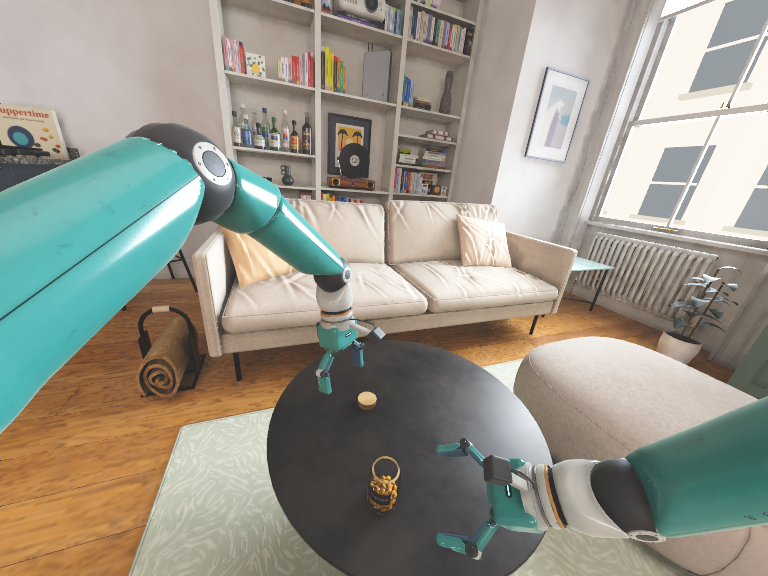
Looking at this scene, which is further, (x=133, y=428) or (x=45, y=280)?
(x=133, y=428)

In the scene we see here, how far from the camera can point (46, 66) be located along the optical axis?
1.742m

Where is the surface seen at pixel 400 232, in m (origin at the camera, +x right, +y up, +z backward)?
(0.117, 0.393, -1.940)

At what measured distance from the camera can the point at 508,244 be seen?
88.04 inches

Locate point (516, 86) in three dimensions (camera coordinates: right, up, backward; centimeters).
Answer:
(102.8, 156.3, -212.6)

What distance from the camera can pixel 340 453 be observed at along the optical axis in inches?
24.01

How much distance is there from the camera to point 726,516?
22.2cm

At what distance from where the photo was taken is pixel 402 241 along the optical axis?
1.949 m

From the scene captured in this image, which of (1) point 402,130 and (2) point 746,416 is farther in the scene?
(1) point 402,130

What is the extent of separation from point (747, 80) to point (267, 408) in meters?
11.975

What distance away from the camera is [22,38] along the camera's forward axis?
1.670 meters

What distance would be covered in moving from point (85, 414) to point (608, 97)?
403.1 centimetres

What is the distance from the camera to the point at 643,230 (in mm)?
2288

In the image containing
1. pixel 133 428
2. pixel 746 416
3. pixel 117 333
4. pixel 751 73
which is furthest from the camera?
pixel 751 73

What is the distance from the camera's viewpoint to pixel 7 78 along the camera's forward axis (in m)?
1.707

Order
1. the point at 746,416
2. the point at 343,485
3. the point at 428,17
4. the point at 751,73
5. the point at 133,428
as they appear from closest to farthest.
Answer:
the point at 746,416 < the point at 343,485 < the point at 133,428 < the point at 428,17 < the point at 751,73

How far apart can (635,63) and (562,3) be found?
82.0 centimetres

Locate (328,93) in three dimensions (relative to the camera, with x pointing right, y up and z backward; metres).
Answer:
(-0.437, 1.530, -2.156)

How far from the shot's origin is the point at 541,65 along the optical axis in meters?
2.126

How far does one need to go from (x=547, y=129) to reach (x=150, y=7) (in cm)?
302.1

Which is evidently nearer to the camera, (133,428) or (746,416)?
(746,416)

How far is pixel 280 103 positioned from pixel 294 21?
0.559 metres

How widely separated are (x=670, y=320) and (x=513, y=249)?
132.1 centimetres
